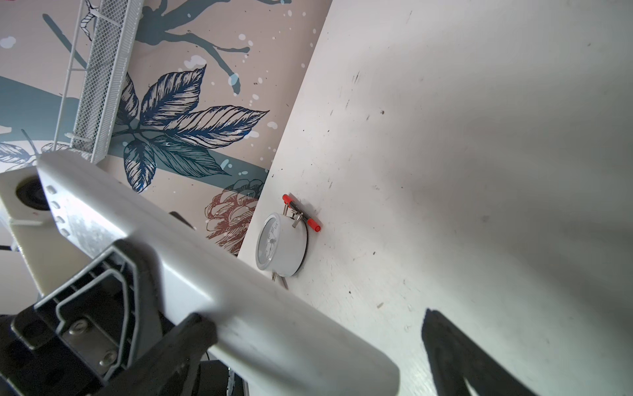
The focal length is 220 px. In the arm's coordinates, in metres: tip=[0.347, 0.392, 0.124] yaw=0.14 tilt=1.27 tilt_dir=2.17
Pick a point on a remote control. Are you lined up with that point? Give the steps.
Remote control: pixel (239, 281)
Where the gripper would land if it went straight down: (313, 321)
Gap right in the image ≈ -0.001 m
Gap up in the image ≈ 0.011 m
Image right, in the arm's axes = (cos(yaw), sin(yaw)) = (cos(0.14), sin(0.14)) = (0.990, 0.140)
Image up, in the arm's axes = (-sin(yaw), cos(yaw)) = (-0.140, 0.990)
Move = gap right × image right + gap up × image up = -0.001 × (0.990, 0.140) + 0.011 × (-0.140, 0.990) = (-0.003, 0.011) m
Target = tip + move = (0.347, 0.392) + (-0.003, 0.011) = (0.344, 0.403) m
Length of the move = √((-0.003)² + 0.011²) = 0.011 m
Lined up (within 0.02 m)? 0.011 < 0.02, so yes
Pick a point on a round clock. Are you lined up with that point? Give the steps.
Round clock: pixel (281, 245)
Where the gripper would land if it went straight down: (313, 321)
Gap right in the image ≈ -0.175 m
Gap up in the image ≈ 0.099 m
Image right, in the arm's axes = (cos(yaw), sin(yaw)) = (cos(0.14), sin(0.14)) = (0.990, 0.140)
Image up, in the arm's axes = (-sin(yaw), cos(yaw)) = (-0.140, 0.990)
Move = gap right × image right + gap up × image up = -0.175 × (0.990, 0.140) + 0.099 × (-0.140, 0.990) = (-0.187, 0.074) m
Target = tip + move = (0.347, 0.392) + (-0.187, 0.074) = (0.160, 0.466) m
Length of the move = √((-0.187)² + 0.074²) = 0.201 m
Lined up (within 0.02 m)? 0.201 ≥ 0.02, so no
